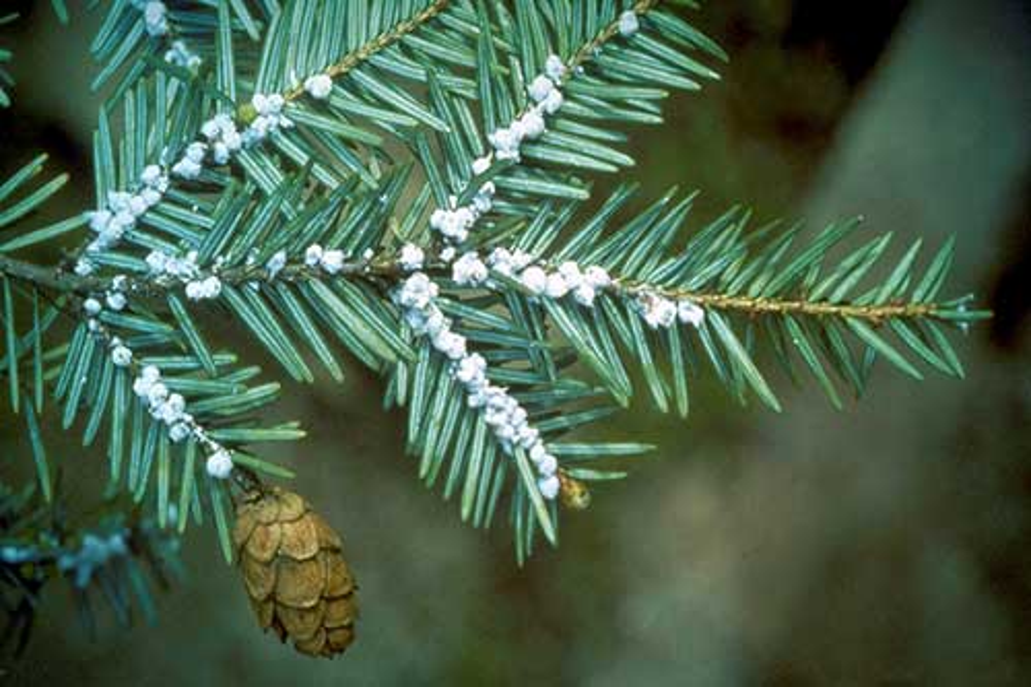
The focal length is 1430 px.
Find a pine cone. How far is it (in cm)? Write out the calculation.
Pixel: (295, 572)
Opposite edges: (256, 494), (335, 652)
Span in the image = √((335 − 256)² + (652 − 494)²) = 177 px
Physical span ≈ 1.9 cm
Depth = focal length × physical span / span in the image = 1430 × 1.9 / 177 = 15.4 cm
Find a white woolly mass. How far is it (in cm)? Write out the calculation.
Pixel: (475, 376)
Opposite edges: (409, 277), (557, 494)
Span in the image = √((557 − 409)² + (494 − 277)²) = 263 px
Physical span ≈ 2.9 cm
Depth = focal length × physical span / span in the image = 1430 × 2.9 / 263 = 15.8 cm
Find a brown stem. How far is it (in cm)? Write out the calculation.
Pixel: (792, 304)
Opposite edges: (619, 287), (937, 312)
Span in the image = √((937 − 619)² + (312 − 287)²) = 319 px
Physical span ≈ 3.4 cm
Depth = focal length × physical span / span in the image = 1430 × 3.4 / 319 = 15.2 cm
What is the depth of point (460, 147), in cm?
15.6
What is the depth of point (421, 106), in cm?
15.7
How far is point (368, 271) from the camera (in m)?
0.154
